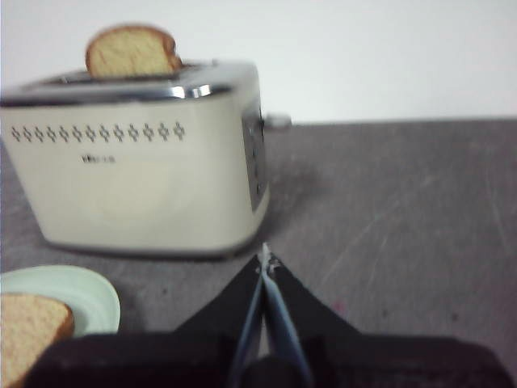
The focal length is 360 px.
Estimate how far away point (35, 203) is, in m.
0.371
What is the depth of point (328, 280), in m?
0.338
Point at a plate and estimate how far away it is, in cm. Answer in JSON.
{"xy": [84, 295], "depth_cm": 32.8}
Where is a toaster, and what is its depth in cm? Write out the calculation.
Pixel: (136, 170)
Opposite edges: (17, 173), (264, 155)
Span in the image = √((264 - 17)² + (173 - 155)²) = 248 px
Real span ≈ 24.5 cm
Distance from the camera = focal length · real span / span in the image = 360 · 24.5 / 248 = 35.6 cm
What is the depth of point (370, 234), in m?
0.398
